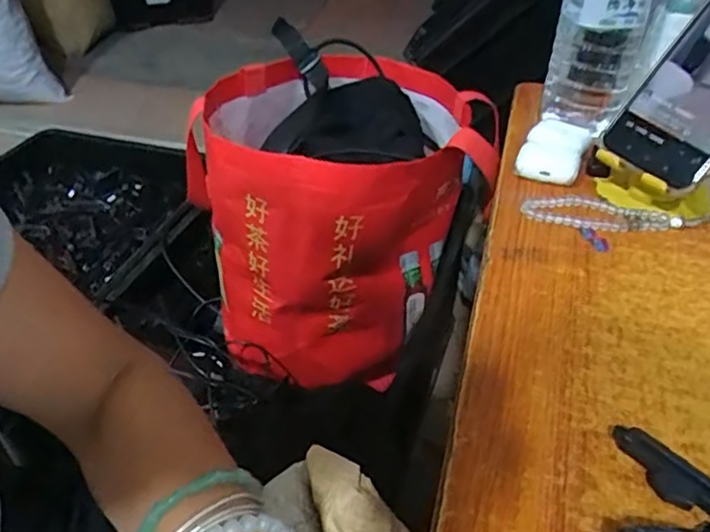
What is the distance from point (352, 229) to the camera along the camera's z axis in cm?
59.8

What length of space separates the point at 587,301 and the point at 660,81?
199mm

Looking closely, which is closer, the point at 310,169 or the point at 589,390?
the point at 589,390

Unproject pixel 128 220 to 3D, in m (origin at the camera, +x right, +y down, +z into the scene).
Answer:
(-0.388, -0.078, 1.059)

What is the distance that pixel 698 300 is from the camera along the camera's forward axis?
406mm

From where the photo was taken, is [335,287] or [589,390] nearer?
[589,390]

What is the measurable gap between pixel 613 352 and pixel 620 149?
0.193 m

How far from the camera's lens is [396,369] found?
775mm

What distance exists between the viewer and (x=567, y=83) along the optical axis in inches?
22.57

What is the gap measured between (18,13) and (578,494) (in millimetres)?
2147

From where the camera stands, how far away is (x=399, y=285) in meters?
0.696

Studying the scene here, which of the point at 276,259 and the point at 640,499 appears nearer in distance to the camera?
the point at 640,499

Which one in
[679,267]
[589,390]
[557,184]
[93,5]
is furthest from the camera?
[93,5]

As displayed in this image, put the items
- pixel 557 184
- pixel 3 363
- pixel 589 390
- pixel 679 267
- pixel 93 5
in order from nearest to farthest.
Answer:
pixel 3 363 < pixel 589 390 < pixel 679 267 < pixel 557 184 < pixel 93 5

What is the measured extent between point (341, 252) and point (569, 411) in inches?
12.69

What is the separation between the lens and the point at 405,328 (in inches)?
28.51

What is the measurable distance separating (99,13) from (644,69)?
7.412 ft

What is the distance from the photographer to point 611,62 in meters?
0.548

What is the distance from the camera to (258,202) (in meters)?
0.599

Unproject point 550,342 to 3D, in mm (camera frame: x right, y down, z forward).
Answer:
(118, 46, 372)

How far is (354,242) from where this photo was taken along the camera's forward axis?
61.1 centimetres

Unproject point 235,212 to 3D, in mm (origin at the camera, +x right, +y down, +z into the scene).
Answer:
(-123, -56, 638)

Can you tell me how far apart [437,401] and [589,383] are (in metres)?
0.788
